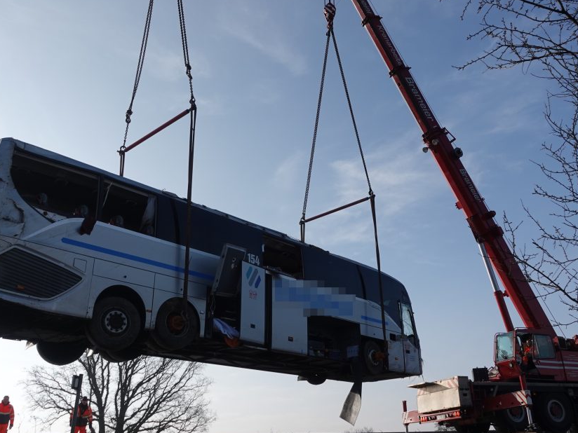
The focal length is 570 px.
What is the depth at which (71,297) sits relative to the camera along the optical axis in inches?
336

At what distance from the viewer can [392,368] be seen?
1393 centimetres

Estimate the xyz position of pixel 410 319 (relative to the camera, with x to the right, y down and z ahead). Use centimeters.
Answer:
(335, 283, 1565)

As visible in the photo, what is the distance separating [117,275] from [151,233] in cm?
102

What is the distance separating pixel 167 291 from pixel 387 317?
6.71m

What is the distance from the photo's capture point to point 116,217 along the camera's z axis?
381 inches

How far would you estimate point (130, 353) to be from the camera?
1022 centimetres

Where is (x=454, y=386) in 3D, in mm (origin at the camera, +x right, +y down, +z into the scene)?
(4275, 4401, 14662)

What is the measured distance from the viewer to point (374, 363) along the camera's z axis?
13458 mm

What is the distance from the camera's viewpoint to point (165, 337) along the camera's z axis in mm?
9547

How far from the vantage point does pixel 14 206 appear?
834 centimetres

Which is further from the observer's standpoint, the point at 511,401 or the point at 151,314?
the point at 511,401

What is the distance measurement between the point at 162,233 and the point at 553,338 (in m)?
11.7

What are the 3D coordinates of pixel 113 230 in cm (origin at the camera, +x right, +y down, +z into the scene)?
(-279, 23, 926)

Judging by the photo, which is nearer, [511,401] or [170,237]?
[170,237]

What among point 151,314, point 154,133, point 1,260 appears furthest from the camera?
point 154,133

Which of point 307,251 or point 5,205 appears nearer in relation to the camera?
point 5,205

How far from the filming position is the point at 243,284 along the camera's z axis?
10.6 metres

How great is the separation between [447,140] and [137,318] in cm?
1181

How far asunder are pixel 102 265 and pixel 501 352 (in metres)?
11.7

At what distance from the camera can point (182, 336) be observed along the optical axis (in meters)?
9.71

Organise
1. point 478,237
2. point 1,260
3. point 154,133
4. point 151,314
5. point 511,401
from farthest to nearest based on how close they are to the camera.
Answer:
point 478,237 > point 511,401 > point 154,133 > point 151,314 > point 1,260

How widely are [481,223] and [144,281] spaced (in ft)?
35.9
